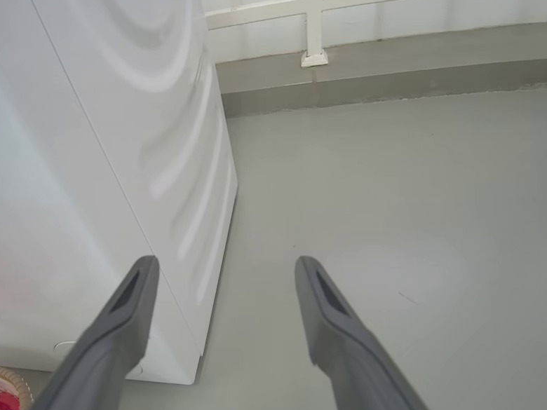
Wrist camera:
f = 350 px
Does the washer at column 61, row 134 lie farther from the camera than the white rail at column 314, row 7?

Nope

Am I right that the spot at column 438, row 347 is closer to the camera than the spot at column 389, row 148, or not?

Yep

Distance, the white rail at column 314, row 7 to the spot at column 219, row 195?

27.5 inches

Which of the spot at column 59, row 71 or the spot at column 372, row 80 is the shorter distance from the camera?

The spot at column 59, row 71

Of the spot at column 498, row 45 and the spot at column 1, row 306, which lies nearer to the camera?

The spot at column 1, row 306

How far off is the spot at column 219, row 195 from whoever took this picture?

24.3 inches

